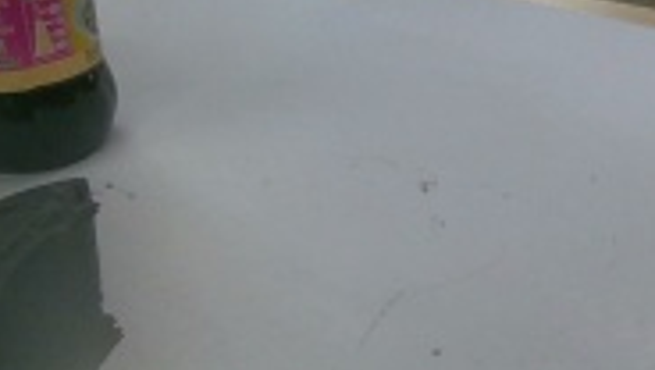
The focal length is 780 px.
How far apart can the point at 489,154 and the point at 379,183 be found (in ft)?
0.16

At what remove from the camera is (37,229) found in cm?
8.0

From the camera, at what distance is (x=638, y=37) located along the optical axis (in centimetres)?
42.4

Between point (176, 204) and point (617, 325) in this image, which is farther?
point (176, 204)

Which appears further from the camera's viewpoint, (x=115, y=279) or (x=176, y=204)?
(x=176, y=204)

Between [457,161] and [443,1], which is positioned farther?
[443,1]

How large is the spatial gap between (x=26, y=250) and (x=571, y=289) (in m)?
0.19

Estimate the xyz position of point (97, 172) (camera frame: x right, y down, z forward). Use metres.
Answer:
(-0.088, -0.005, 0.304)

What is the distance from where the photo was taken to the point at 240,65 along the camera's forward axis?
39.7 centimetres

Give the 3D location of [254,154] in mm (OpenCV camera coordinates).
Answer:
(-29, -12, 312)

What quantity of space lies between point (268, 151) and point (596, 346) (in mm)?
154

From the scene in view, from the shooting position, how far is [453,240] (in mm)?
257

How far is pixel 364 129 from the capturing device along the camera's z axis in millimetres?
329

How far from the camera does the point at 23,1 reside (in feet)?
0.89

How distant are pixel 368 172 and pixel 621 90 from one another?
0.474 ft

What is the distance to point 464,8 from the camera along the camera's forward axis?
1.545 feet

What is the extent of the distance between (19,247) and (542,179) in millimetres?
241

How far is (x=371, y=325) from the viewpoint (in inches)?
8.69

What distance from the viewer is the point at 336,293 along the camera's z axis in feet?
0.77

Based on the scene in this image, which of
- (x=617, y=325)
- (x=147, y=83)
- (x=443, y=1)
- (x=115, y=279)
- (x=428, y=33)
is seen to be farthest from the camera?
(x=443, y=1)

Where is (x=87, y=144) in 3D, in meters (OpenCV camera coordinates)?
(-0.093, -0.016, 0.308)

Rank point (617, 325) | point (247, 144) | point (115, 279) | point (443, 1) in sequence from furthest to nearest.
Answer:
1. point (443, 1)
2. point (247, 144)
3. point (115, 279)
4. point (617, 325)

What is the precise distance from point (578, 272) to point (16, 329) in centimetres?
19.8
